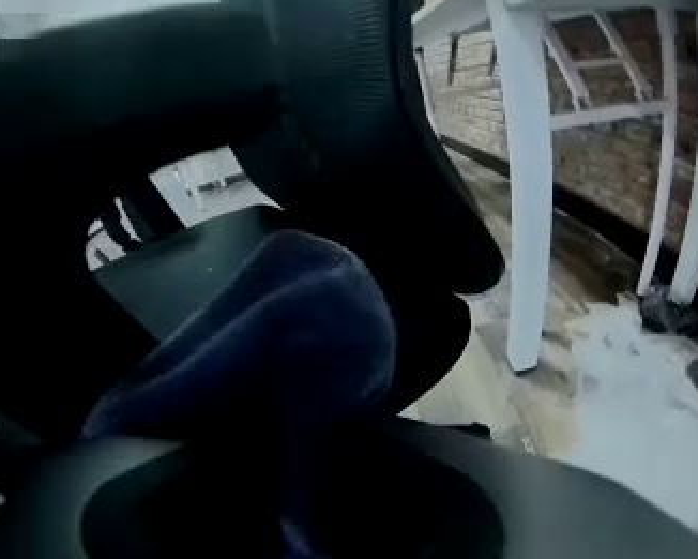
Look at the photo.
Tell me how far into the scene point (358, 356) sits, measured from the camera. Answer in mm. 99 millimeters.
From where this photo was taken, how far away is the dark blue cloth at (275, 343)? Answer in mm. 93 millimeters.
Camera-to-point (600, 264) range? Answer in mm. 882 millimeters.
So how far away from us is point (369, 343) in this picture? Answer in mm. 100 millimeters.
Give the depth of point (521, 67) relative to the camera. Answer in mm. 371 millimeters.
